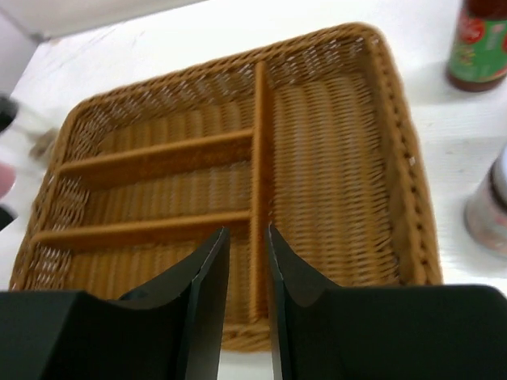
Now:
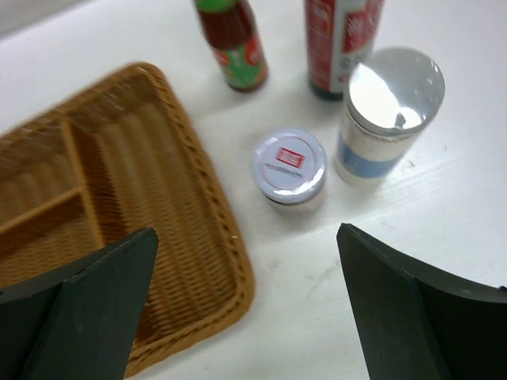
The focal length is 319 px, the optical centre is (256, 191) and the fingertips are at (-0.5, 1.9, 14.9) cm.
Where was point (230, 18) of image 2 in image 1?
out of view
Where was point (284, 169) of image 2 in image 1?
out of view
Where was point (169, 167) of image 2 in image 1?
[342, 145]
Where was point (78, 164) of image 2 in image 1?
[259, 108]
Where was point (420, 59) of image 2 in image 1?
out of view
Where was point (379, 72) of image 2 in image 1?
out of view
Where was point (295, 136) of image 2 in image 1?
out of view
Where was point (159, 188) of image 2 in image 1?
[324, 164]
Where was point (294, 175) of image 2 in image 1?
out of view
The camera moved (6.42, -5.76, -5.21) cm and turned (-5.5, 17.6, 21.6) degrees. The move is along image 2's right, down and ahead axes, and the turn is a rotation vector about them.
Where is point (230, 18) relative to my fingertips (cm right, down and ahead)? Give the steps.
Match in image 1: out of view, so can't triangulate
Depth by eye: about 27.1 cm
Right of the camera: about -2.2 cm
Down from the camera: about -14.9 cm
Offset = (right, down, depth) - fingertips = (-2.2, -14.9, 27.1) - (-0.5, 1.9, 14.9) = (-1.7, -16.8, 12.2) cm
Between the fingers? no
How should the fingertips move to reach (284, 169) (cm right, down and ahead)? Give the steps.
Match in image 1: out of view, so can't triangulate
Depth by eye: about 25.4 cm
Right of the camera = (x - centre x) * depth / focal length = (284 - 256) * 25.4 / 319 = 2.2 cm
Down from the camera = (y - centre y) * depth / focal length = (169 - 191) * 25.4 / 319 = -1.8 cm
Offset = (right, down, depth) - fingertips = (2.2, -1.8, 25.4) - (-0.5, 1.9, 14.9) = (2.7, -3.7, 10.5) cm
Between the fingers? no
